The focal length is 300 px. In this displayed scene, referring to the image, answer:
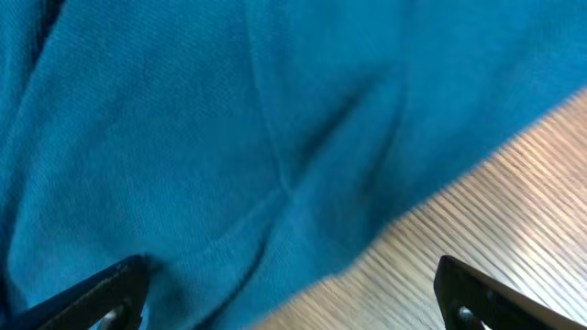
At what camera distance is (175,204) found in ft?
0.381

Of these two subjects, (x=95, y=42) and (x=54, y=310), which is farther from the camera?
(x=95, y=42)

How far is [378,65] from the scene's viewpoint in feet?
0.349

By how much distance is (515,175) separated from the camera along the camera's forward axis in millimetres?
106

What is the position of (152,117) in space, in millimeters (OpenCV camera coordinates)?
(-53, -18, 112)

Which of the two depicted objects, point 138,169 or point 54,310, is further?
point 138,169

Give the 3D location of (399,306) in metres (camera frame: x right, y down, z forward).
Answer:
(0.042, 0.056, 0.118)

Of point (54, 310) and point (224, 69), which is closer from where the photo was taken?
point (54, 310)

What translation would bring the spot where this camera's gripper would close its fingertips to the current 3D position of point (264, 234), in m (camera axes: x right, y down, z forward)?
(-0.011, -0.007, 0.021)

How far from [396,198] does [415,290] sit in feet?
0.124

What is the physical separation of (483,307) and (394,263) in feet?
0.146

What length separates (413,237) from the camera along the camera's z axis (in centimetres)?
11.4

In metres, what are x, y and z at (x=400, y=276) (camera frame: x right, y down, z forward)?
(0.042, 0.044, 0.117)

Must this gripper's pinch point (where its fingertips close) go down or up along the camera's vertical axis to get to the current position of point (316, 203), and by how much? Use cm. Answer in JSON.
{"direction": "up", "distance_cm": 1.9}

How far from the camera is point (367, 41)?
105mm

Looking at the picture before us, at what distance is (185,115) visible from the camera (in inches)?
4.39

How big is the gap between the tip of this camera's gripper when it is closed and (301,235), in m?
0.022

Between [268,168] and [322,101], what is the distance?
32mm

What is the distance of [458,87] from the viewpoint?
0.341ft

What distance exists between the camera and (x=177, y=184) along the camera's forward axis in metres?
0.115

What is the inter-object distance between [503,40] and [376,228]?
3.10 inches

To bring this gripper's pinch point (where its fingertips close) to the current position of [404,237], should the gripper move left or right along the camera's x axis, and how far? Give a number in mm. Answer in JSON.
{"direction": "right", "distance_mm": 43}

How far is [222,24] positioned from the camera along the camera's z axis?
4.07 inches

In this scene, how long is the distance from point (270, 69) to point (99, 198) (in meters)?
0.084
